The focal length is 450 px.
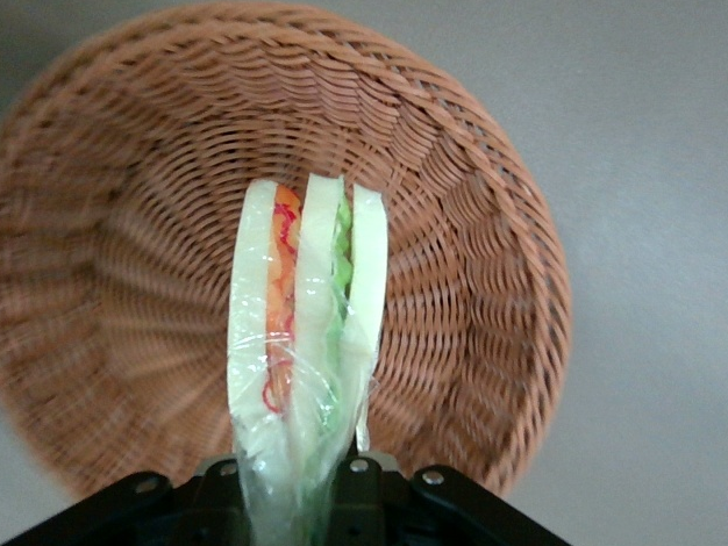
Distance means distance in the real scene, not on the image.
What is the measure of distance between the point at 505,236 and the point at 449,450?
0.402ft

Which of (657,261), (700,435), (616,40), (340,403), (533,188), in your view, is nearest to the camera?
(340,403)

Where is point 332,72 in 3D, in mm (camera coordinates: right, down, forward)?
(-13, -83, 188)

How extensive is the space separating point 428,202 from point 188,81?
0.125 metres

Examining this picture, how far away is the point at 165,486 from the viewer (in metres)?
0.108

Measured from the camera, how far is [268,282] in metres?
0.130

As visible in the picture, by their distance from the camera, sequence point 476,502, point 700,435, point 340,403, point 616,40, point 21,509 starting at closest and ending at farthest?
point 476,502 → point 340,403 → point 616,40 → point 700,435 → point 21,509

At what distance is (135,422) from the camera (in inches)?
10.92

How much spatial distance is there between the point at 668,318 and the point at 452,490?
0.207 m

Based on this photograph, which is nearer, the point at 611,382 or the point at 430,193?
the point at 430,193

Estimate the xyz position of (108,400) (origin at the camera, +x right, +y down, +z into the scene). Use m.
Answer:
(-0.155, 0.077, 0.271)

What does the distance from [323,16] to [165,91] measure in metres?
0.082

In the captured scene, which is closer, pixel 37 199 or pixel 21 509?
pixel 37 199

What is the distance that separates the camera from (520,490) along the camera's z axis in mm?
282

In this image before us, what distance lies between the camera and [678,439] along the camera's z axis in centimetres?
26.4

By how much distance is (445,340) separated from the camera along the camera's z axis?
0.246 meters

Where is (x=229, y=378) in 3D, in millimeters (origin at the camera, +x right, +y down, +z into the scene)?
(-36, 28, 121)

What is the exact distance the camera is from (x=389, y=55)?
17.6 cm

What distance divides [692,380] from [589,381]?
0.057 metres

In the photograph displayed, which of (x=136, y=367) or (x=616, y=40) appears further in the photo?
(x=136, y=367)

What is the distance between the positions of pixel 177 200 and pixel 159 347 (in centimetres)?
8.8

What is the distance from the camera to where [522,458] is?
0.212 m

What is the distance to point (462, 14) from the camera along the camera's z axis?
21.8 centimetres
